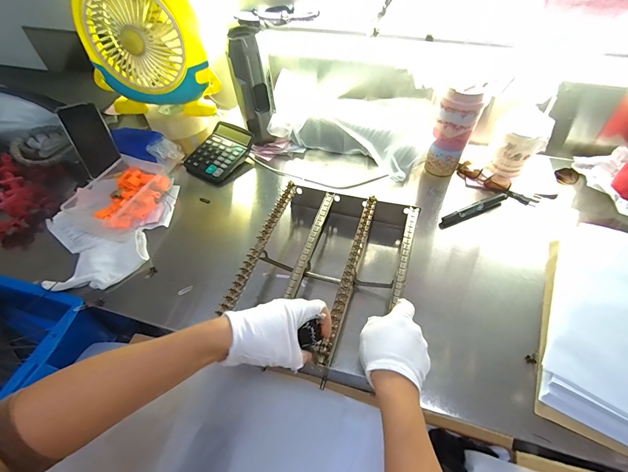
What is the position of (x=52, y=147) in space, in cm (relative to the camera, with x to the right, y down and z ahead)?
(-61.8, -20.9, 76.8)

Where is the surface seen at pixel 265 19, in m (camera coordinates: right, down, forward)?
(-0.103, -0.458, 0.689)

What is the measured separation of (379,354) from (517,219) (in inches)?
23.68

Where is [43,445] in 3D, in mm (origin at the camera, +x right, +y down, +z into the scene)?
(-230, 178, 277)

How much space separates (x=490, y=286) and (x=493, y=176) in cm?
28.7

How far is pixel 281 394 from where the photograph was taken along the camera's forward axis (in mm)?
459

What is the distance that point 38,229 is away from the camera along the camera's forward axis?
0.673m

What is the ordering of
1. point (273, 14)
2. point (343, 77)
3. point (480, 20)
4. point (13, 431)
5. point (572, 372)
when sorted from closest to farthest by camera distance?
point (13, 431)
point (572, 372)
point (480, 20)
point (273, 14)
point (343, 77)

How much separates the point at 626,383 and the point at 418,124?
58.4cm

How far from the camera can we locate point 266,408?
45.5cm

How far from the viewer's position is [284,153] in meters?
0.772

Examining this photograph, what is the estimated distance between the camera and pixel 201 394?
0.437 meters

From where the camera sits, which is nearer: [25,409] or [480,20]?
[25,409]

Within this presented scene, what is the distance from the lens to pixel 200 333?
1.061 ft

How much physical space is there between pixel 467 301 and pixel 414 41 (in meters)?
0.630

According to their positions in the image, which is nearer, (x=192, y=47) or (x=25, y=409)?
(x=25, y=409)

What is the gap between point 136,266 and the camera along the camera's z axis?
1.882ft

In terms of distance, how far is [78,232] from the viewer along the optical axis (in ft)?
2.034

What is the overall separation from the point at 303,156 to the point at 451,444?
0.617m

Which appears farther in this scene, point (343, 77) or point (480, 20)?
point (343, 77)

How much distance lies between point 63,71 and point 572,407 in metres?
1.402

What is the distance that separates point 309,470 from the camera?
42.8 centimetres

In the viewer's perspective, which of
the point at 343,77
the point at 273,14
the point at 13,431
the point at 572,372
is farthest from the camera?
the point at 343,77
